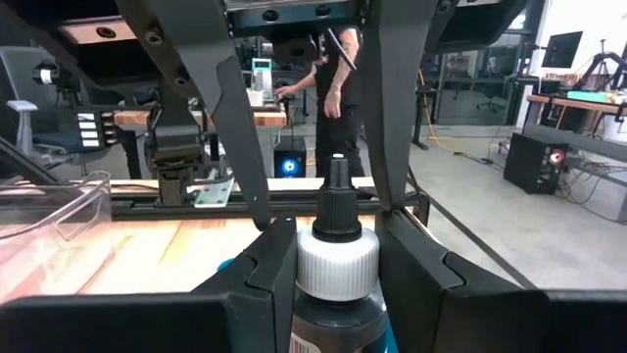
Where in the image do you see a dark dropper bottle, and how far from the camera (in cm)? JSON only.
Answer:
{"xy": [336, 257], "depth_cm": 9.1}

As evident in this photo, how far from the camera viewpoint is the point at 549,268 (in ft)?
6.021

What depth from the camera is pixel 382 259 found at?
9.7 cm

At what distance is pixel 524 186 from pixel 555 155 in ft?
1.238

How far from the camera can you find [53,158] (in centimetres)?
210.3

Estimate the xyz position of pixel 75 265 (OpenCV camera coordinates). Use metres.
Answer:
(-0.258, 0.099, 0.343)

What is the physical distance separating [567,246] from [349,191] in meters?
2.636

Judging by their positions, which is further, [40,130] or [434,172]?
[434,172]

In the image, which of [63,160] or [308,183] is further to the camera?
[63,160]

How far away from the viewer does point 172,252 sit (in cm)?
42.8

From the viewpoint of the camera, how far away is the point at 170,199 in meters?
0.513

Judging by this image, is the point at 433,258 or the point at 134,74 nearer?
the point at 433,258

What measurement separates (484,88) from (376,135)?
565.4 centimetres

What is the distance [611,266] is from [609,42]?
2848 millimetres

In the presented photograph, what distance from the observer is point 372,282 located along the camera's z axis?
96mm

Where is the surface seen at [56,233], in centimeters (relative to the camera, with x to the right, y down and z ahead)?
(-24.8, 5.8, 30.4)

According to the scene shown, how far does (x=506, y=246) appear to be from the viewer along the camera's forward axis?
2.053m

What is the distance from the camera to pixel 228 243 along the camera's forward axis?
45.2 centimetres
